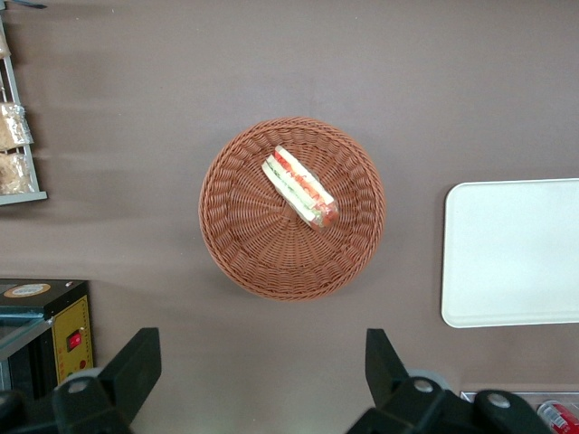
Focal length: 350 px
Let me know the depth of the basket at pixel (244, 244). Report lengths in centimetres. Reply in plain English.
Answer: The distance between the lens and the basket at pixel (244, 244) is 60.2 centimetres.
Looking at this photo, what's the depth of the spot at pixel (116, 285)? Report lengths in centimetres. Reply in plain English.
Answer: The camera sees the spot at pixel (116, 285) at a depth of 62.6 centimetres.
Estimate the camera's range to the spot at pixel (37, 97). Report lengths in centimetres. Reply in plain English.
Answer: The estimated depth of the spot at pixel (37, 97) from the camera is 57.0 centimetres.
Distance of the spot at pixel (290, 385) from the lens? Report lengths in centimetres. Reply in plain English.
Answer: The depth of the spot at pixel (290, 385) is 66.2 centimetres.
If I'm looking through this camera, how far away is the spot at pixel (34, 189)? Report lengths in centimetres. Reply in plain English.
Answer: From the viewpoint of this photo, the spot at pixel (34, 189) is 56.9 centimetres away.
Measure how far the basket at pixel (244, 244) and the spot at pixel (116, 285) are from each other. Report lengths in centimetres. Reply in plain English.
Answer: The 3D distance between the basket at pixel (244, 244) and the spot at pixel (116, 285) comes to 24.7 centimetres.
